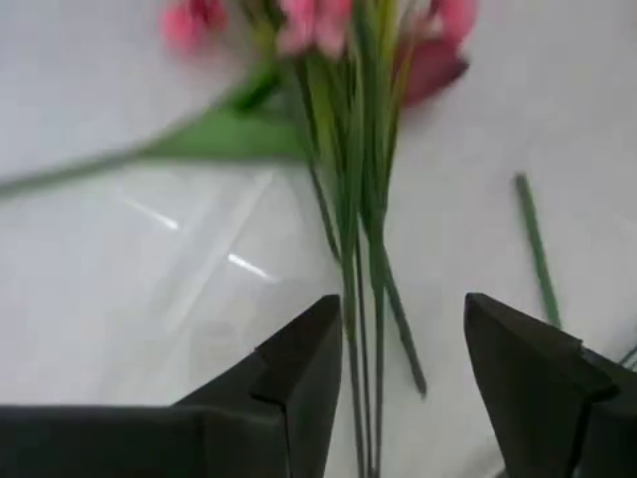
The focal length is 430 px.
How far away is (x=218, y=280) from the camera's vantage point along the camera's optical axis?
0.658ft

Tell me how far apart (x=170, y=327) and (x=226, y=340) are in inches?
0.98

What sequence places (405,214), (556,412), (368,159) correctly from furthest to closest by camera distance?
(405,214) > (368,159) > (556,412)

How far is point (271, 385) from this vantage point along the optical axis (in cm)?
6.3

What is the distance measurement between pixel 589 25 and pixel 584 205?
4.27 inches

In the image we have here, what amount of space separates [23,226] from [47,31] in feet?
0.30

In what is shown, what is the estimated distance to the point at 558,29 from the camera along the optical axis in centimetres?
23.4

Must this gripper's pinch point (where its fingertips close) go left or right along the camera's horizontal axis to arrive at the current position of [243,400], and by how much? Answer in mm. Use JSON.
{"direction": "left", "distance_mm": 31}

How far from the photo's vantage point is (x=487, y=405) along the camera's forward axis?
8.7 cm

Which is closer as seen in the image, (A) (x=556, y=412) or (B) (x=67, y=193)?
(A) (x=556, y=412)

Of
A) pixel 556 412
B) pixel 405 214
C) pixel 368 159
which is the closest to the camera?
pixel 556 412

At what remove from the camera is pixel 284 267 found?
0.668 feet

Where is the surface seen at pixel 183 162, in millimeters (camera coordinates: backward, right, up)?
(-207, -62, 36)

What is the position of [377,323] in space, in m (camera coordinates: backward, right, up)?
(-0.202, 0.028, -0.040)

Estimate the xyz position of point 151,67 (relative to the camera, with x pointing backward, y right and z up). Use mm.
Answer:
(-213, -79, 82)

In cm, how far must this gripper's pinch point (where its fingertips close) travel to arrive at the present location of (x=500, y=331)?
3.3

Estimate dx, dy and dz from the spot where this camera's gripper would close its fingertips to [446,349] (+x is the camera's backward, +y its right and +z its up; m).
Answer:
(-0.095, 0.041, -0.034)

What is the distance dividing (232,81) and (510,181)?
0.15 meters

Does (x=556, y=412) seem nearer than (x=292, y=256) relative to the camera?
Yes

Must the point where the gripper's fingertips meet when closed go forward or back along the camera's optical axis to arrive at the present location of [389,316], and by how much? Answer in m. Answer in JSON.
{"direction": "forward", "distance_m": 0.095}

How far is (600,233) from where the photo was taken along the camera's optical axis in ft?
0.71

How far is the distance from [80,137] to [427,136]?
0.17 m

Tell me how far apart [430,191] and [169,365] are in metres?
0.15

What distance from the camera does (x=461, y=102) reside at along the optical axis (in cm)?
22.3

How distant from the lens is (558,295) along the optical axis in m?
0.21

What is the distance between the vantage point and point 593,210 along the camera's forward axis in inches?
8.64
